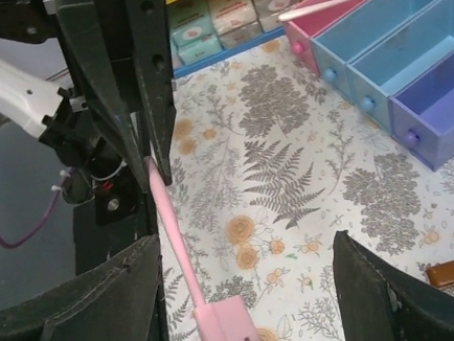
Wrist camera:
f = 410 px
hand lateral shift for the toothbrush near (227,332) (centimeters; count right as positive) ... -0.8
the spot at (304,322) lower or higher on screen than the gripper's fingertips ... lower
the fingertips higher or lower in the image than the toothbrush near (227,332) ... higher
